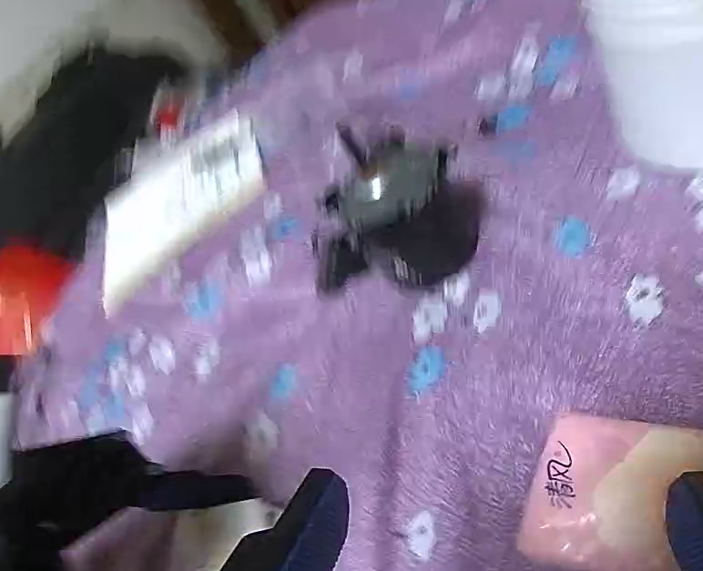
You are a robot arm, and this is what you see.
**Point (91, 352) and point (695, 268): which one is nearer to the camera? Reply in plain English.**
Between point (695, 268) and point (91, 352), the nearer to the camera turns out to be point (695, 268).

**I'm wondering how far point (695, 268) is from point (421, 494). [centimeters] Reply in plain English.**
The Euclidean distance from point (421, 494) to point (695, 268) measures 15.6 centimetres.

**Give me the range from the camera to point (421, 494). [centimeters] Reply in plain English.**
Measured from the camera, point (421, 494) is 21.6 centimetres away.

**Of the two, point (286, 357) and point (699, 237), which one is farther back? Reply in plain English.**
Between point (286, 357) and point (699, 237), the more distant from the lens is point (286, 357).

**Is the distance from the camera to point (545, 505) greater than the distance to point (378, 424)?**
No.

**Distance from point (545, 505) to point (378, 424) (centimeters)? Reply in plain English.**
Taking depth into account, point (378, 424) and point (545, 505) are 9.9 centimetres apart.

